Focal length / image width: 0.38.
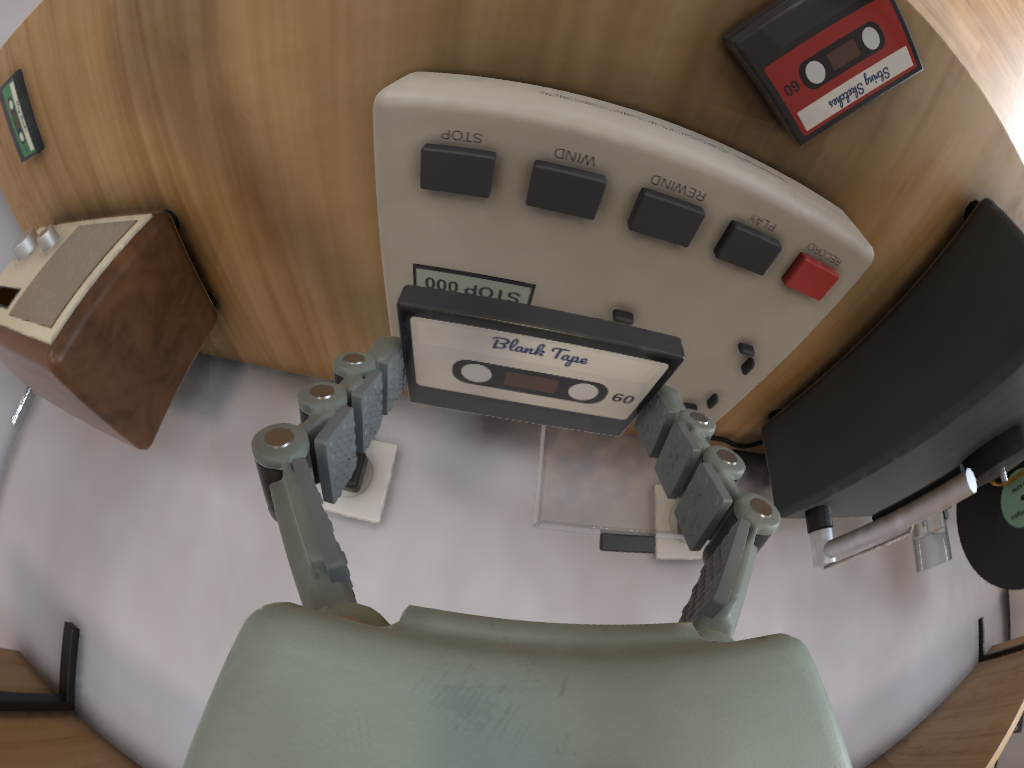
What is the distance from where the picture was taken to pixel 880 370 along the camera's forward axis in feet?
0.684

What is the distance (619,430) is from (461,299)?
9.5cm

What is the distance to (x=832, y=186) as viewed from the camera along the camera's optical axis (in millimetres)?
154

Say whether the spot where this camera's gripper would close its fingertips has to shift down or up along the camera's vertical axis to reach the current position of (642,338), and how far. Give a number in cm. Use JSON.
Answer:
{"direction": "up", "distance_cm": 1.9}

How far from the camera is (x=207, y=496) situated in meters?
0.308

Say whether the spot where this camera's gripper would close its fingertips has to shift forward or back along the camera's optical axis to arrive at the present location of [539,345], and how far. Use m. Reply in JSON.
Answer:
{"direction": "back", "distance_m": 0.022}

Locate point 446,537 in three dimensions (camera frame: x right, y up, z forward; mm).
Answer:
(-62, -145, 341)

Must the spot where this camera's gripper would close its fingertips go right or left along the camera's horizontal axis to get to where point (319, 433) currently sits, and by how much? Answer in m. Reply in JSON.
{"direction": "left", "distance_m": 0.054}

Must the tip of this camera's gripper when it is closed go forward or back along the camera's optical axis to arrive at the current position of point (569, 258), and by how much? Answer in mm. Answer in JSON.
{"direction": "forward", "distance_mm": 25}

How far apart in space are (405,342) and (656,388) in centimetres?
9.5

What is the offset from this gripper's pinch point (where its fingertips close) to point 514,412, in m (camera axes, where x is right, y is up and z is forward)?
(-0.005, -0.008, 0.017)

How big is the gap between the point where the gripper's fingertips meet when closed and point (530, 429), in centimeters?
27.3

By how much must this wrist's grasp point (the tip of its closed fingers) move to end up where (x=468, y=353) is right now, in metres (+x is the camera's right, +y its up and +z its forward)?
(-0.021, 0.015, -0.015)

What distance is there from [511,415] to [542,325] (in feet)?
0.192

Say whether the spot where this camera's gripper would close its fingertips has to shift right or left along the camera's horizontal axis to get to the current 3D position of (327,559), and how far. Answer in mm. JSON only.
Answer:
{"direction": "left", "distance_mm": 38}

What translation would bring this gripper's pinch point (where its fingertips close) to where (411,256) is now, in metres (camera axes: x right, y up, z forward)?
(-0.057, 0.068, 0.033)

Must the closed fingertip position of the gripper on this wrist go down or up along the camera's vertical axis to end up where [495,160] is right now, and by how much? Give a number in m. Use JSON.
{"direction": "up", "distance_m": 0.092}

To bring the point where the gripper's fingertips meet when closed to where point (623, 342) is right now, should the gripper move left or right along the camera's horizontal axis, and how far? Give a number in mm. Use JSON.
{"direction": "right", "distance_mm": 31}

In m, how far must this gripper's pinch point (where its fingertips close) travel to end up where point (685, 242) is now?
0.097

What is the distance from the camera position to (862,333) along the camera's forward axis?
24.1 cm
